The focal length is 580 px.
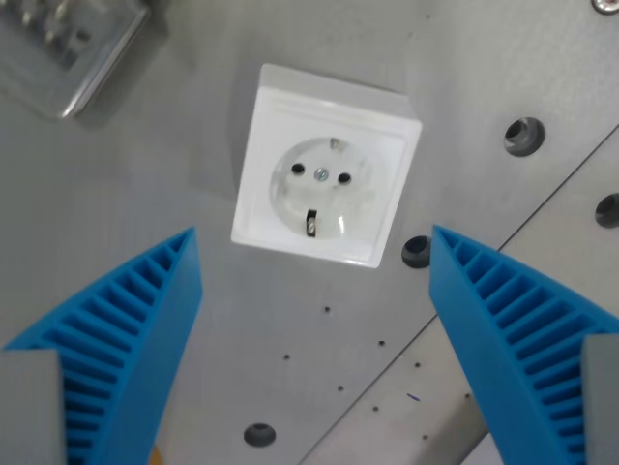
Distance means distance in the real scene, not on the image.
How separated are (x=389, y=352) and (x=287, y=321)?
5.8 centimetres

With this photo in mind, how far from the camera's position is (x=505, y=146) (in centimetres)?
26.8

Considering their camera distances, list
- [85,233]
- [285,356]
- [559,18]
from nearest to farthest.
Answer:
[559,18] → [85,233] → [285,356]

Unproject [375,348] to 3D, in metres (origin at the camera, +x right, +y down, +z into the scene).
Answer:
(0.034, 0.058, 0.312)

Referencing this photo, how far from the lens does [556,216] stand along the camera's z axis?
0.283 meters

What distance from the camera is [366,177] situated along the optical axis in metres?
0.224

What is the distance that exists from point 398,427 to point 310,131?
19.9 centimetres

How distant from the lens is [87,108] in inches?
9.88

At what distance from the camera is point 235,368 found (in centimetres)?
31.3

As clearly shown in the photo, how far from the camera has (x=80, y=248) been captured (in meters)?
0.279

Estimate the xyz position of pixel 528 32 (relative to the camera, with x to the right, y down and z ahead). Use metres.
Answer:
(0.090, -0.086, 0.247)

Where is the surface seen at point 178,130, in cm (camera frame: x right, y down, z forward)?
(-5.9, -4.7, 25.7)

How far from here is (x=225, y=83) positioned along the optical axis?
25.0cm

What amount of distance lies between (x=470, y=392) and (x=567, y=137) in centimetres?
14.7

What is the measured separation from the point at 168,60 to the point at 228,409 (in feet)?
0.613

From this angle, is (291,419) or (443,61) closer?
(443,61)

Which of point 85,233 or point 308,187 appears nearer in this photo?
point 308,187

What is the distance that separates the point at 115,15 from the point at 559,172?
0.203m

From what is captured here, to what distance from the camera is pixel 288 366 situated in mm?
314

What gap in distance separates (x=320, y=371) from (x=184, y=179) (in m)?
0.127

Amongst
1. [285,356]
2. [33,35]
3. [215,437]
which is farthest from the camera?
[215,437]

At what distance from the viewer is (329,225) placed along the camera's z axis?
231 millimetres
